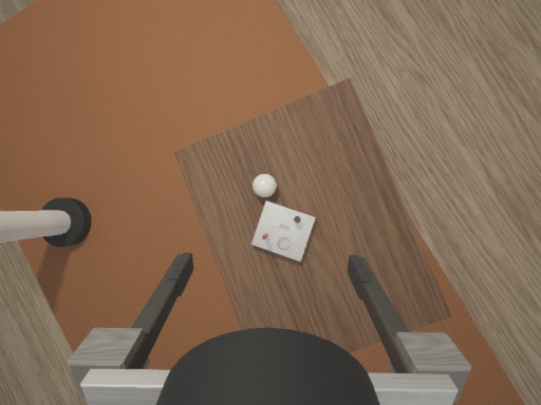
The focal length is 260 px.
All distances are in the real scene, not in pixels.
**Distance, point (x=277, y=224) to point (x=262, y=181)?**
77 mm.

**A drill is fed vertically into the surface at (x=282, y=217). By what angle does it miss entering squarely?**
1 deg.

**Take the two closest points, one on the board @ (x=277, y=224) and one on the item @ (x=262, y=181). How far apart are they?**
6 mm.

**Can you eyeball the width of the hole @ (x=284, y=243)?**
23 mm.

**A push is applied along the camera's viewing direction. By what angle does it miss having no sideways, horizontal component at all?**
5 deg.

